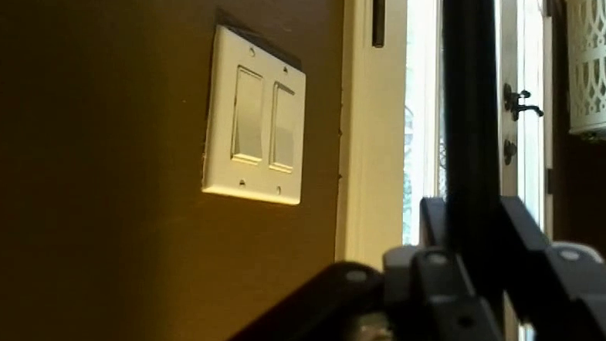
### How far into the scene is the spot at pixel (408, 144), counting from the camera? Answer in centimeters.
~79.5 centimeters

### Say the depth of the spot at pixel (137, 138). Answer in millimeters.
~338 millimeters

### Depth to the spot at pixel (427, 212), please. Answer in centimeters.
~15.5 centimeters

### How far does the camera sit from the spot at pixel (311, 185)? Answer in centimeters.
~51.2 centimeters

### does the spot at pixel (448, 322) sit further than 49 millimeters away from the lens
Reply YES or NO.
YES

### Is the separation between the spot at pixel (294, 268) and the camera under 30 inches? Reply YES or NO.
YES

